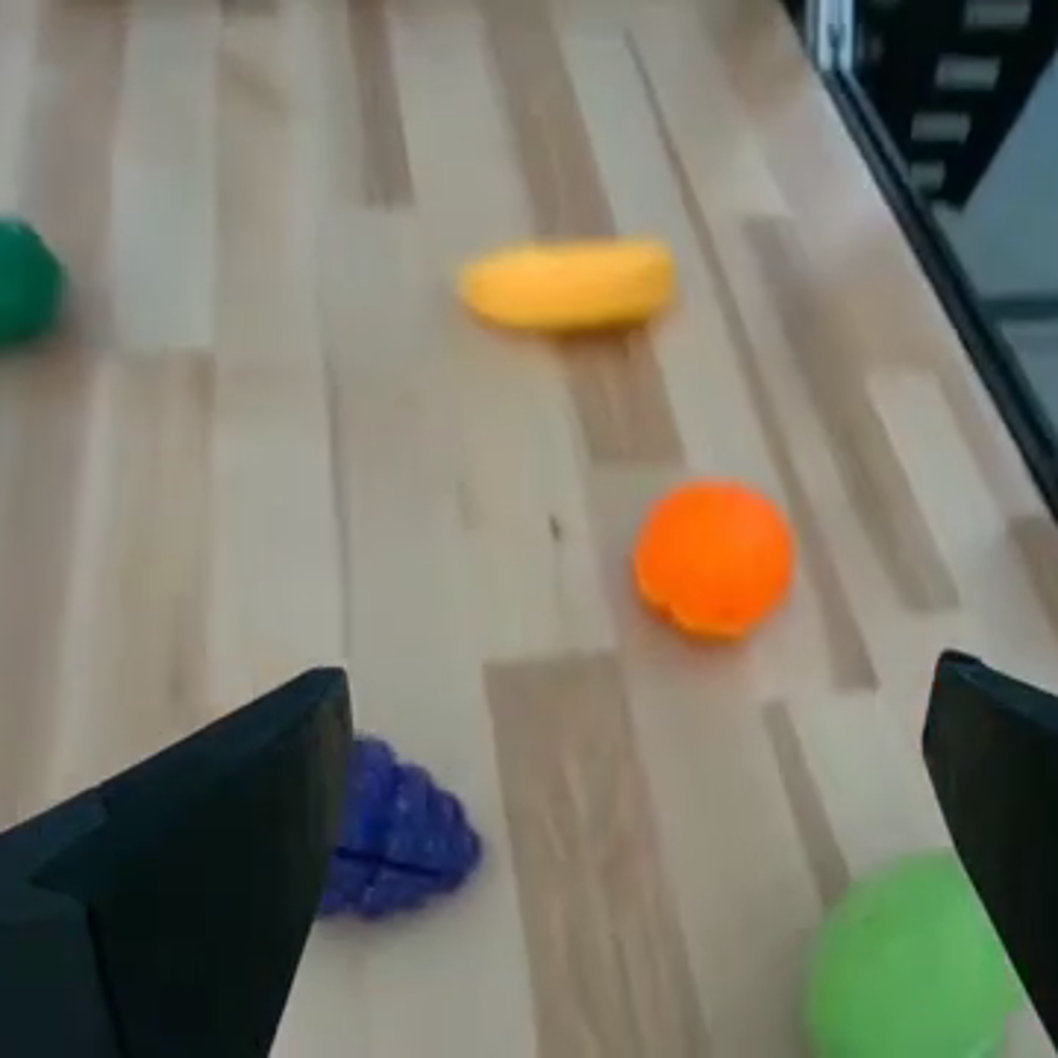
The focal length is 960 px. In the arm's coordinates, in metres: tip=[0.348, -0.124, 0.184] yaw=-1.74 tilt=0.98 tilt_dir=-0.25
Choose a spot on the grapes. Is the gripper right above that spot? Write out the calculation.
Grapes: at (395, 833)
Spot straight below the gripper: (497, 1009)
Error right in the image ≈ -0.031 m
Error up in the image ≈ 0.034 m
Image right, in the arm's axes = (cos(yaw), sin(yaw)) = (cos(-1.74), sin(-1.74)) = (-0.168, -0.986)
Image up, in the arm's axes = (-sin(yaw), cos(yaw)) = (0.986, -0.168)
Move = error right × image right + error up × image up = -0.031 × (-0.168, -0.986) + 0.034 × (0.986, -0.168) = (0.039, 0.025) m
New position = tip + move = (0.348, -0.124) + (0.039, 0.025) = (0.387, -0.099) m
Distance to move = √(0.039² + 0.025²) = 0.046 m
Lined up (within 0.02 m)? 0.046 ≥ 0.02, so no
